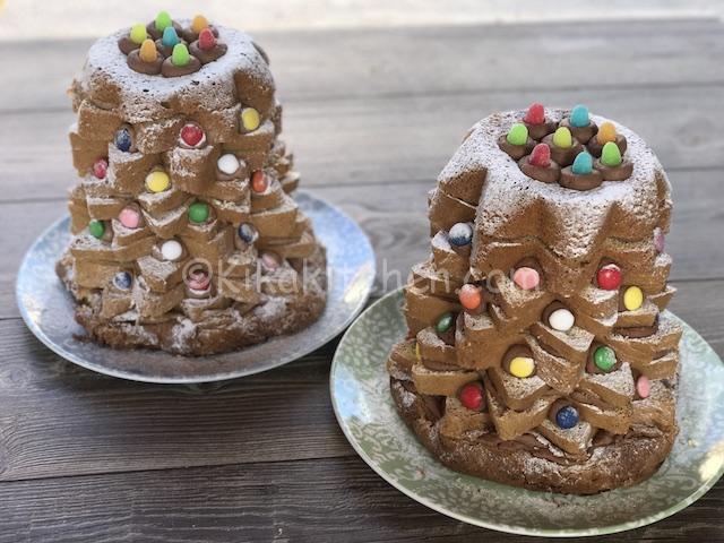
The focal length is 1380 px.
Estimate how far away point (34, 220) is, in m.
1.203
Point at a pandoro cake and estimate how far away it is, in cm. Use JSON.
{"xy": [543, 308], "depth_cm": 89.3}
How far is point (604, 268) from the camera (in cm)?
87.6
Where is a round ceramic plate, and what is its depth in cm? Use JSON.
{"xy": [213, 368], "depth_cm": 102.7}
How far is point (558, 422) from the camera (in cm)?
92.1
